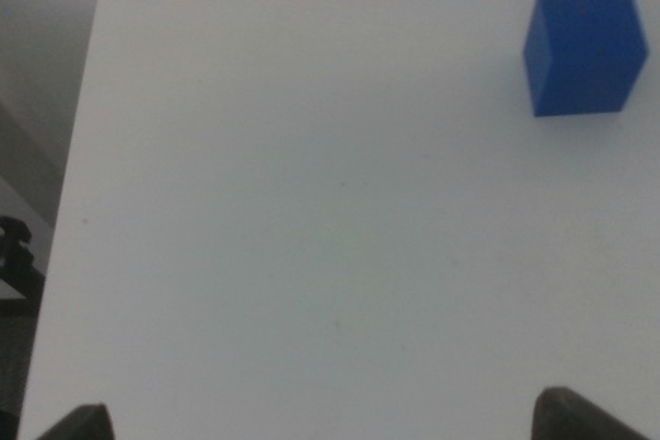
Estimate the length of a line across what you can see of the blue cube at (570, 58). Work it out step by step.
Real size ≈ 7.2 cm
Edges: (523, 58), (645, 58)
Size in pixels = 645 - 523 = 122 px
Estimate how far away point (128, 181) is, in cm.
42.9
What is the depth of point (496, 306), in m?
0.36
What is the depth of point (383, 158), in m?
0.41
